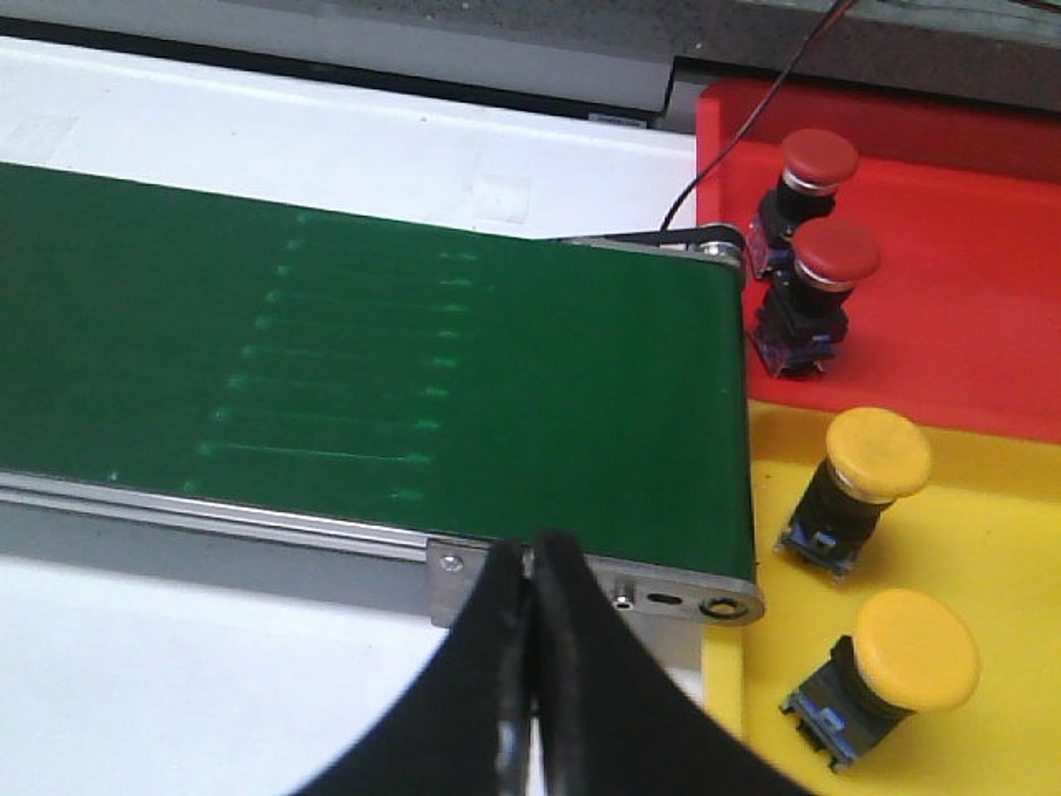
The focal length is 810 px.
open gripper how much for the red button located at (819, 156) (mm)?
35 mm.

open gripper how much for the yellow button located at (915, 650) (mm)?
37 mm.

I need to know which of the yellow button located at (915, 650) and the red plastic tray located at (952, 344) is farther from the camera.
The red plastic tray.

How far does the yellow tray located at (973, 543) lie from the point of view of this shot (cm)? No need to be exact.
36 cm.

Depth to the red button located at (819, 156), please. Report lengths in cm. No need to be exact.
39 cm.

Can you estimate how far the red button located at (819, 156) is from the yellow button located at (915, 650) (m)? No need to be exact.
0.24 m.

